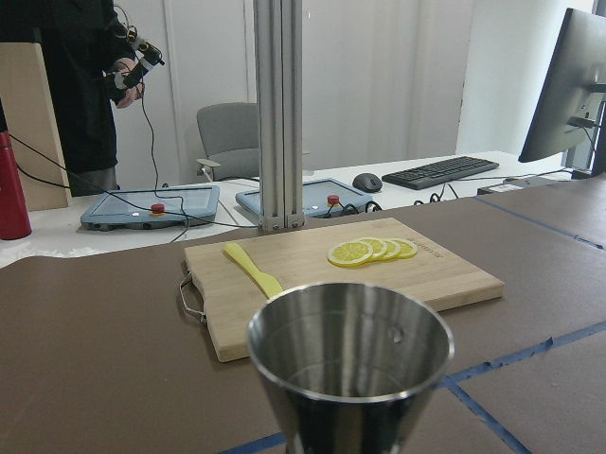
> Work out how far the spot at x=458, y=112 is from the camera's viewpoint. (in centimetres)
235.4
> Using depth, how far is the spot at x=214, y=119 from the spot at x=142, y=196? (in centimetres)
126.5
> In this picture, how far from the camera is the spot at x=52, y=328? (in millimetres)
451
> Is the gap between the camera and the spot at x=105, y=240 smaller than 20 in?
no
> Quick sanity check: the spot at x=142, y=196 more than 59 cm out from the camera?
yes
